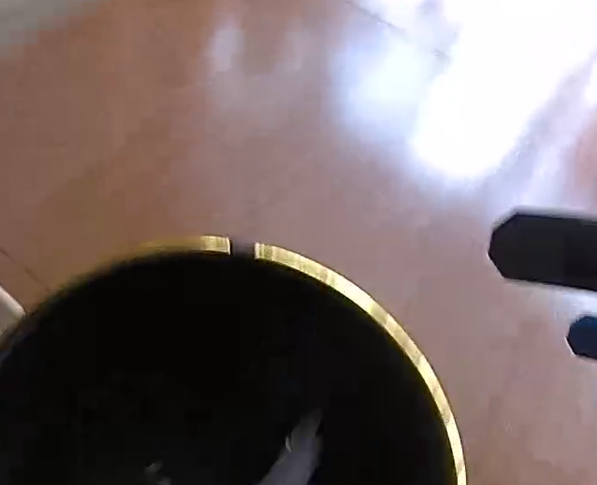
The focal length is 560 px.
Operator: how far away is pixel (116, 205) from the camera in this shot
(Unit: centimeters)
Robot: 61.0 centimeters
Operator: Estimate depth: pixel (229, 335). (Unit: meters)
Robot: 0.305 meters
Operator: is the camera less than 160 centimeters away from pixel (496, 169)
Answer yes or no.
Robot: Yes
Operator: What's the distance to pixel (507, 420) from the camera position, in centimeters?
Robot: 59.2 centimeters
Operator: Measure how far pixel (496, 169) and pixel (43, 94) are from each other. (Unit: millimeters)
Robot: 684 millimeters
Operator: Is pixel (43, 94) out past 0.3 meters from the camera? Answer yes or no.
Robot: Yes
